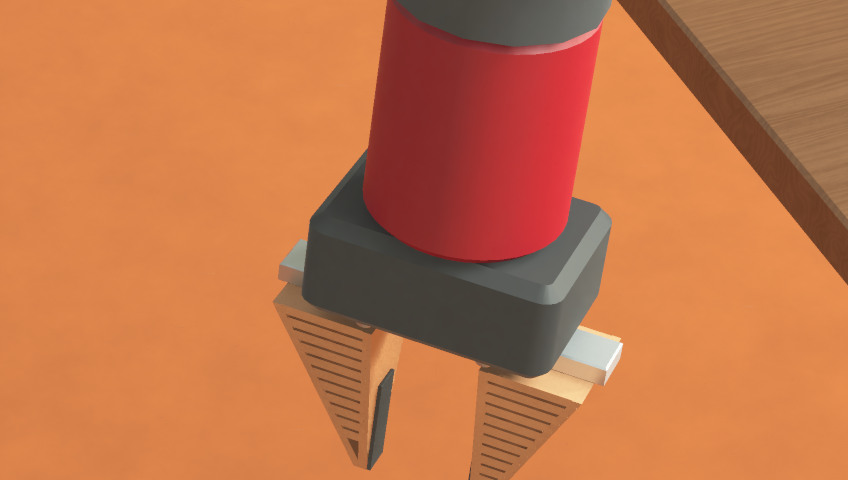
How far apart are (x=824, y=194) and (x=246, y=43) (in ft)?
4.440

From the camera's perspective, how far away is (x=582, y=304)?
2.520 feet

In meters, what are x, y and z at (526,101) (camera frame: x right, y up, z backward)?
(0.025, 0.034, -0.715)

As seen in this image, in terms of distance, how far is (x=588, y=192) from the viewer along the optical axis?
232.3 centimetres

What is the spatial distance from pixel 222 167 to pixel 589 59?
162.3 centimetres

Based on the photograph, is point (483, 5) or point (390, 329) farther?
point (390, 329)

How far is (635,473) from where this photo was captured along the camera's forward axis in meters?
2.080

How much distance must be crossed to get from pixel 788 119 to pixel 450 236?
1.567ft

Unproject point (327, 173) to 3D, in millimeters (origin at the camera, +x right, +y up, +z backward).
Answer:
(-77, 53, -2332)

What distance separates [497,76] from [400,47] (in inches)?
1.07

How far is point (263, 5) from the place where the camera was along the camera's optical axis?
2.506 meters

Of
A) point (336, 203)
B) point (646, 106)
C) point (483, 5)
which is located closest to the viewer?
point (483, 5)

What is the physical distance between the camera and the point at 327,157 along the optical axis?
2347 millimetres

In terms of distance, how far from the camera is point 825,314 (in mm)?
2218

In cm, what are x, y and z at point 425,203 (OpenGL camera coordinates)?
(0.0, 0.9, -73.4)

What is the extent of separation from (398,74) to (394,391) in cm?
142.3

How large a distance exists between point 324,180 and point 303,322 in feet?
5.068

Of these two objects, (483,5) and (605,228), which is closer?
(483,5)

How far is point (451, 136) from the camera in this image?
0.721 meters

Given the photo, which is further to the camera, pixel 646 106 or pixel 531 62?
pixel 646 106

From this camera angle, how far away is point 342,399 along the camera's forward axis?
0.798 meters

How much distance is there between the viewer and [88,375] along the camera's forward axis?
2.142m

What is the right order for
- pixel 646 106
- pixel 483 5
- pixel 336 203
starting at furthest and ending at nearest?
pixel 646 106 > pixel 336 203 > pixel 483 5
